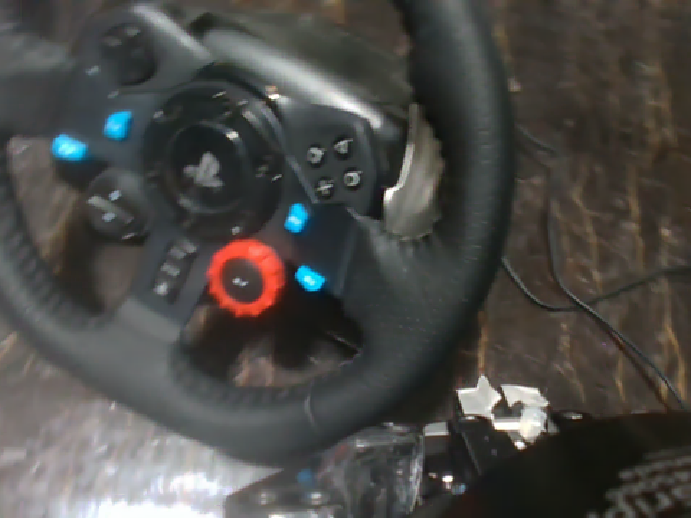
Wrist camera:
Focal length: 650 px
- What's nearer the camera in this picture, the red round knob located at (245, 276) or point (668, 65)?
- The red round knob located at (245, 276)
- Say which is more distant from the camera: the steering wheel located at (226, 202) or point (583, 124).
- Point (583, 124)
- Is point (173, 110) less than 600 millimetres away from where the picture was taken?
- Yes
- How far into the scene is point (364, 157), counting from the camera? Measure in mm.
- 280 millimetres
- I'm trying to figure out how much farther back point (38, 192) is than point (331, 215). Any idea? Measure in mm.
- 181 millimetres
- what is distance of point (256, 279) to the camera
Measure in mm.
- 302 millimetres
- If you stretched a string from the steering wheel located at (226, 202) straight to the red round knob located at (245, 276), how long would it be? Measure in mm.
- 35 millimetres
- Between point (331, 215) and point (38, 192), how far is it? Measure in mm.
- 277 millimetres
